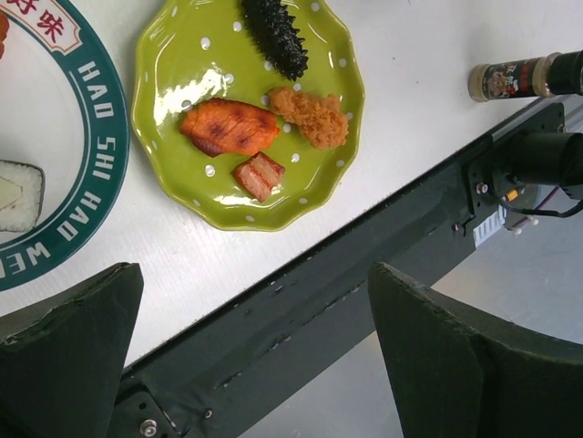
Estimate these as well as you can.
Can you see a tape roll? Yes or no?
No.

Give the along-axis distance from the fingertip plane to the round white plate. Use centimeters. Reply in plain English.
12.8 centimeters forward.

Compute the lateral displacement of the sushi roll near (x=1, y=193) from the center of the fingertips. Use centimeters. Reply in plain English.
14.7 centimeters left, more or less.

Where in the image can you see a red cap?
This photo doesn't show any red cap.

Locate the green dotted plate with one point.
(x=176, y=74)

